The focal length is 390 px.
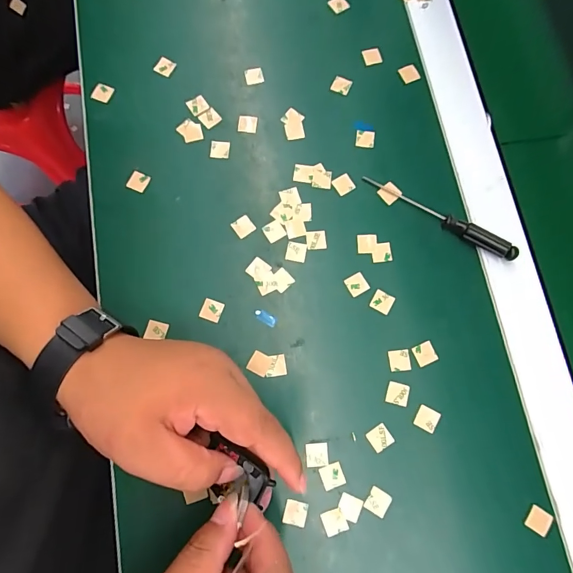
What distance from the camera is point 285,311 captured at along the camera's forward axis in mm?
304

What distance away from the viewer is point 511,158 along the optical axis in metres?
0.82

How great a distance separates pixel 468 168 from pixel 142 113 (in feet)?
1.29

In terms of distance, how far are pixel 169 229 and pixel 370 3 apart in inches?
11.33

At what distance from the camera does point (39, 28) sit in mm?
597

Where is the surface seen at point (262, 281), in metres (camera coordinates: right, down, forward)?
(-0.018, -0.003, 0.306)

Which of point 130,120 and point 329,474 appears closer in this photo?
point 329,474

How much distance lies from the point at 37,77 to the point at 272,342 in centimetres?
64.5

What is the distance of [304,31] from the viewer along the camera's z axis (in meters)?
0.37

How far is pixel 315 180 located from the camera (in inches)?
12.99

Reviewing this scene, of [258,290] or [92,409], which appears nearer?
[92,409]

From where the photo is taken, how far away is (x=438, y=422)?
28.0cm

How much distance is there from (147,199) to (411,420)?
26.7 centimetres

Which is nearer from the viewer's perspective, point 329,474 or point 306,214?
point 329,474

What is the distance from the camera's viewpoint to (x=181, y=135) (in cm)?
34.1

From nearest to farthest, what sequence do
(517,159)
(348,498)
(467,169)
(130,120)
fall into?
(348,498), (130,120), (467,169), (517,159)

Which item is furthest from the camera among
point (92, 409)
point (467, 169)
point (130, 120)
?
point (467, 169)

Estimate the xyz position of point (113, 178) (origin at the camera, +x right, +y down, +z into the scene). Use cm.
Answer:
(-14.0, -8.7, 32.6)

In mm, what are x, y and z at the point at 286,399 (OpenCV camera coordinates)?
(0, 83, 285)

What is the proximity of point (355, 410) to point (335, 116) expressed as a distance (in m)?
0.25

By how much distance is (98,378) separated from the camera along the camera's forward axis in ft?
0.72

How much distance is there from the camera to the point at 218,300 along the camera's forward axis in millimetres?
303

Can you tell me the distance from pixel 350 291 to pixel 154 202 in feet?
0.57
